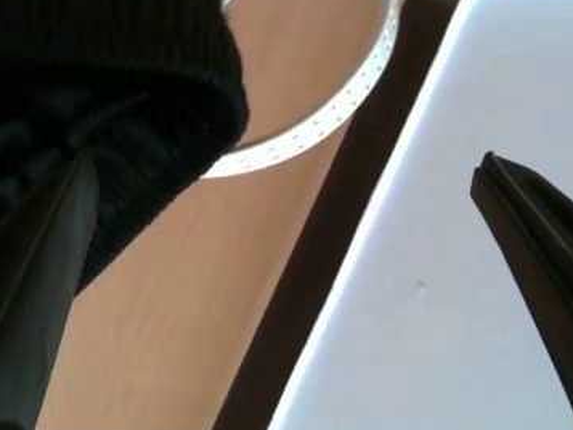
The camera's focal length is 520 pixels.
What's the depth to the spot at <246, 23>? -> approximately 61.4 cm
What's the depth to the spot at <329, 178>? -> approximately 78.2 cm
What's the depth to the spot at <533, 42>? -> approximately 63.1 cm
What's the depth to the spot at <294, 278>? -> approximately 77.2 cm
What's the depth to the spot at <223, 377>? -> approximately 77.9 cm
